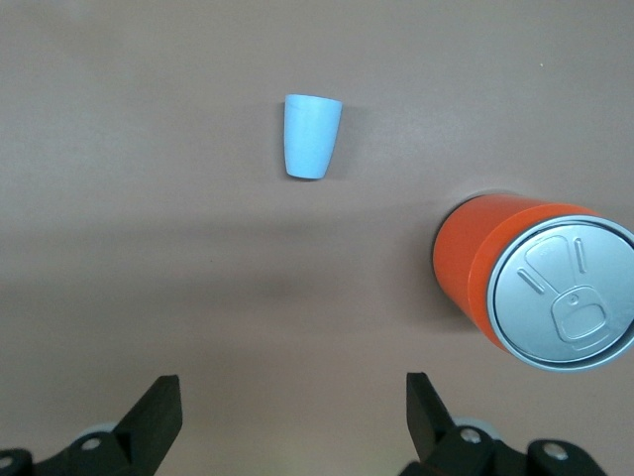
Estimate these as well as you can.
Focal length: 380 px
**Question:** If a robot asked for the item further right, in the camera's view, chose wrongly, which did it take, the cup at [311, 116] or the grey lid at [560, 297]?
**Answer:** The cup

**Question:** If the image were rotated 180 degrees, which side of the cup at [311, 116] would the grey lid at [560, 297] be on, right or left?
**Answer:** Left

